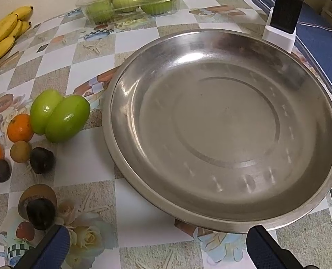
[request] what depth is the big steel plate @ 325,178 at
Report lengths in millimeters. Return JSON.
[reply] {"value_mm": 135}
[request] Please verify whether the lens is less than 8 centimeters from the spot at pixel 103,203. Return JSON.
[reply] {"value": false}
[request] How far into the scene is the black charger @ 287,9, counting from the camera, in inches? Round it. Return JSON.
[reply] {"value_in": 9}
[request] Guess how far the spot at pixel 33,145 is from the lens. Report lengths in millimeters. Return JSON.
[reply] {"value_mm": 213}
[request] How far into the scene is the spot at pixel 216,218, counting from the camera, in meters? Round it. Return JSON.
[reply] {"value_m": 0.13}
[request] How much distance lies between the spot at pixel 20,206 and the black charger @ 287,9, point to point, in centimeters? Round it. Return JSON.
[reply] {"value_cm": 42}
